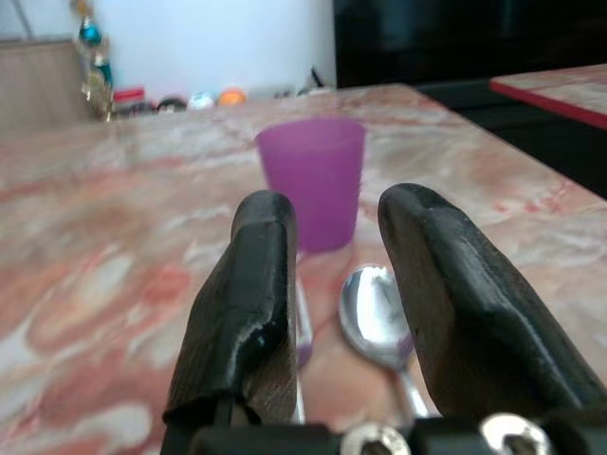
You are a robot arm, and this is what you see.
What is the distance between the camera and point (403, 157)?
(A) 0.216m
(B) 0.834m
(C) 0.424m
(C) 0.424m
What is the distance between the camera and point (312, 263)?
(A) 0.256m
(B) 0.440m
(A) 0.256m
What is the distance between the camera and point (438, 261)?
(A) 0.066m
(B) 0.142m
(A) 0.066m
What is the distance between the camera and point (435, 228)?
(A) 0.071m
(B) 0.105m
(A) 0.071m
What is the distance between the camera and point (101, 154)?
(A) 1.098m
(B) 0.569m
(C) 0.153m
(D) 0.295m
(B) 0.569m
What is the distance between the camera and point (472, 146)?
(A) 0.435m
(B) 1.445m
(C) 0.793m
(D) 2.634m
(A) 0.435m
